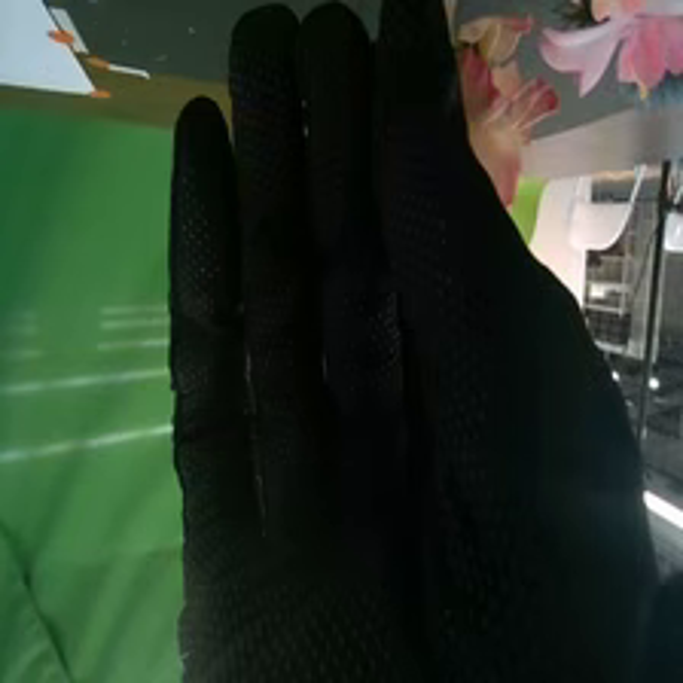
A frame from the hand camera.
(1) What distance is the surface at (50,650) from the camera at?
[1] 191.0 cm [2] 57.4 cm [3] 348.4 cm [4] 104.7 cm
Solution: [4] 104.7 cm
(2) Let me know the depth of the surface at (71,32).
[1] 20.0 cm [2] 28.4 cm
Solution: [1] 20.0 cm
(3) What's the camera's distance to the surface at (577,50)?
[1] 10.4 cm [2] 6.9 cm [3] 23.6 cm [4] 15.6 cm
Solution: [4] 15.6 cm
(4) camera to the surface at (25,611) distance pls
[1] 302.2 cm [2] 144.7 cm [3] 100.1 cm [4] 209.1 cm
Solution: [3] 100.1 cm
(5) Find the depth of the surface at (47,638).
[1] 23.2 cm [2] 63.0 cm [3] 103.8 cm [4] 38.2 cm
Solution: [3] 103.8 cm
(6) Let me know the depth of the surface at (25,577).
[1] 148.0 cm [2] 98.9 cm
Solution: [2] 98.9 cm
